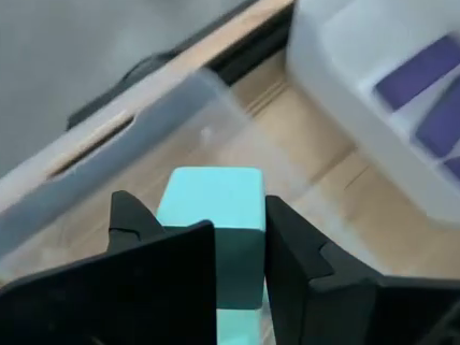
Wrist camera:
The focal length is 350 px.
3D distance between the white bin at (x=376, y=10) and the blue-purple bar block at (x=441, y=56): 7 cm
